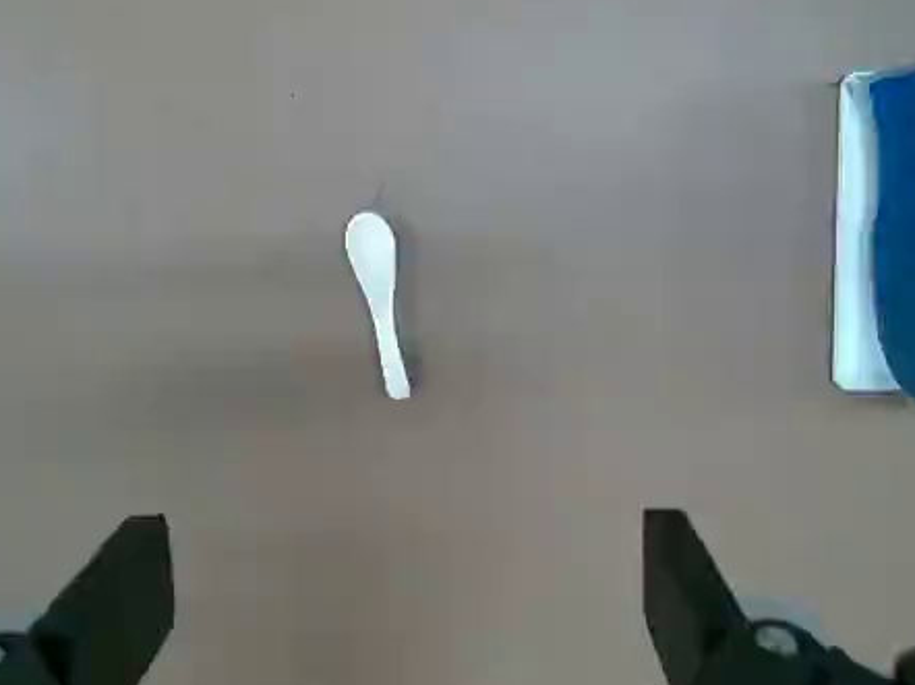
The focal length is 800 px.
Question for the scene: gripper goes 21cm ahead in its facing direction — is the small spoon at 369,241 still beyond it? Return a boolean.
true

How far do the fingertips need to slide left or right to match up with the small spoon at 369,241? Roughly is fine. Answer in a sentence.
Centering the tool tip on the small spoon at 369,241 calls for a sideways translation of 6cm to the left.

